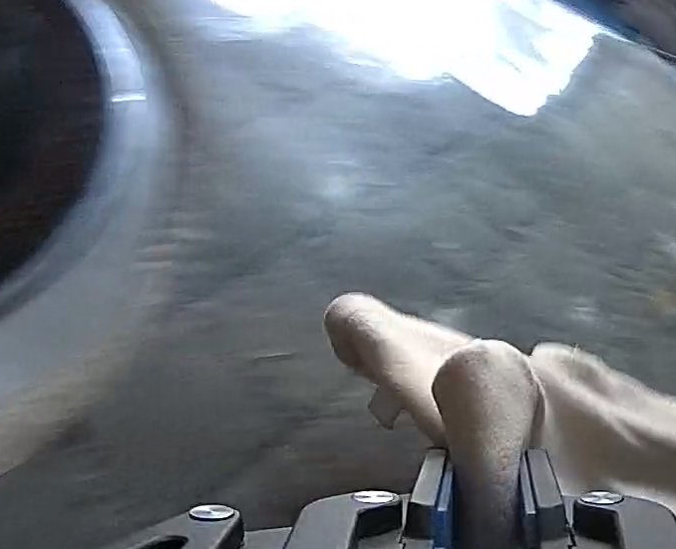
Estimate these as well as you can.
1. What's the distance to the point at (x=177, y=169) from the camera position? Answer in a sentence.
The range from the camera to the point at (x=177, y=169) is 26.4 cm.
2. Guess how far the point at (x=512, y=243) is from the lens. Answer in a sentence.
Judging by eye, the point at (x=512, y=243) is 33.7 cm from the camera.
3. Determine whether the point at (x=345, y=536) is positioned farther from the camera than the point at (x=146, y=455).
nope
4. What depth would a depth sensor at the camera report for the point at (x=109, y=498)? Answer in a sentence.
Relative to the camera, the point at (x=109, y=498) sits at a depth of 18.1 cm.
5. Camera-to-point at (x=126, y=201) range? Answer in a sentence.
Judging by eye, the point at (x=126, y=201) is 24.6 cm from the camera.
